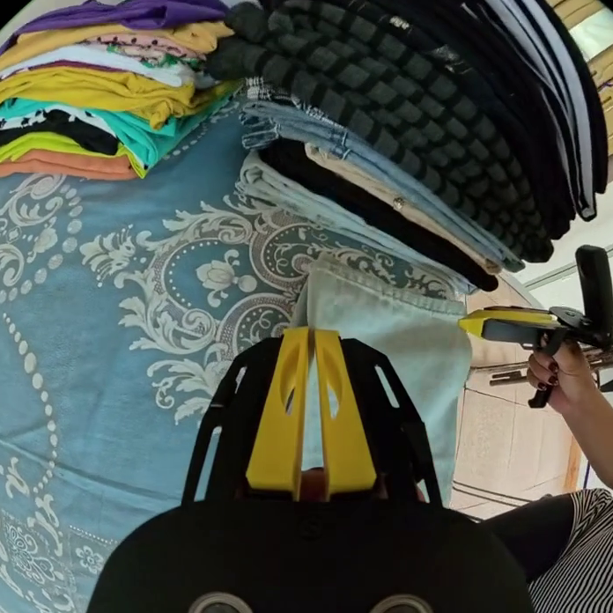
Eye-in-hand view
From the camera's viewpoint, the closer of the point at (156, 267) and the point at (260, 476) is the point at (260, 476).
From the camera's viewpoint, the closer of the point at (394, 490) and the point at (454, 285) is the point at (394, 490).
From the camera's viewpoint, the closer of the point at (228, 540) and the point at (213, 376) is the point at (228, 540).
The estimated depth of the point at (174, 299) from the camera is 21 centimeters.
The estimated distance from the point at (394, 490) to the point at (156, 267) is 25 centimeters.
